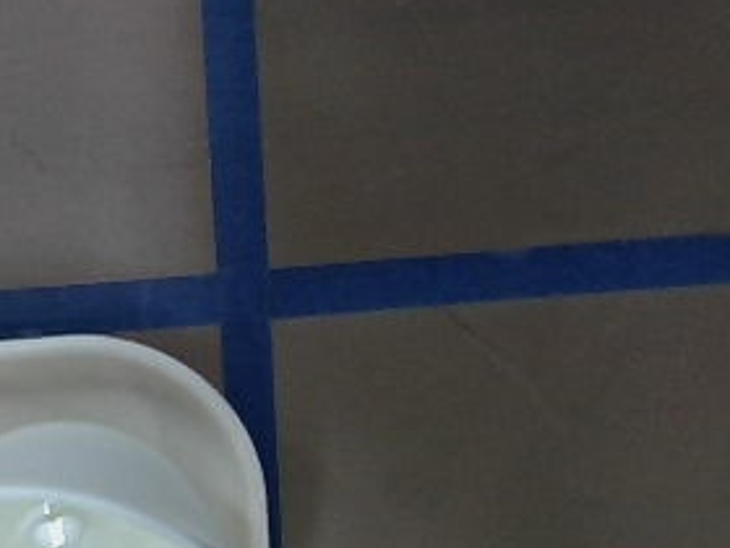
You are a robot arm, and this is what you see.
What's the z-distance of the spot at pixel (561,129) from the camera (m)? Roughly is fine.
Its depth is about 0.24 m.
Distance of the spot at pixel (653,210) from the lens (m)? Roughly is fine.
0.24 m, roughly.
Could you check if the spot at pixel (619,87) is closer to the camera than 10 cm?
No.
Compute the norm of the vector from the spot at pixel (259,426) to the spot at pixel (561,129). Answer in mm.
~81 mm
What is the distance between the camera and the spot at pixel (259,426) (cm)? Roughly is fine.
I'd estimate 24 cm.
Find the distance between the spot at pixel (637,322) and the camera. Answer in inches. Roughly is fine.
10 in, roughly.
